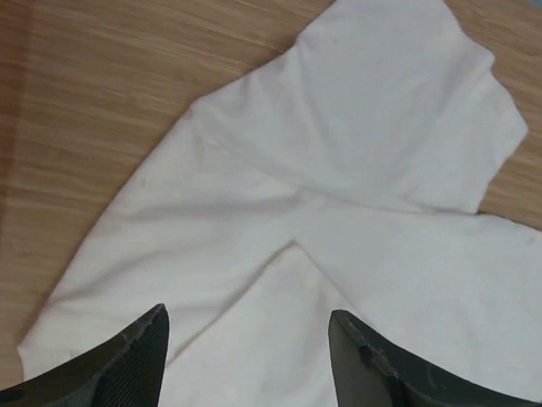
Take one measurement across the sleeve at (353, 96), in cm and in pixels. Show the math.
True span ~ 16.3 cm
Edge pixels: (305, 30), (437, 209)
Apparent span = sqrt((437 - 305)**2 + (209 - 30)**2) = 222 px
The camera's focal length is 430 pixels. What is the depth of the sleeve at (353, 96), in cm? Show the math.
Distance = focal length * true span / apparent span = 430 * 16.3 / 222 = 31.6 cm
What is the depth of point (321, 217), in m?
0.309
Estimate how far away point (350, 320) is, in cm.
12.7
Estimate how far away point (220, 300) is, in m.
0.300
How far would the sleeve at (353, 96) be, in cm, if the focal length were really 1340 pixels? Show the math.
Distance = focal length * true span / apparent span = 1340 * 16.3 / 222 = 98.4 cm
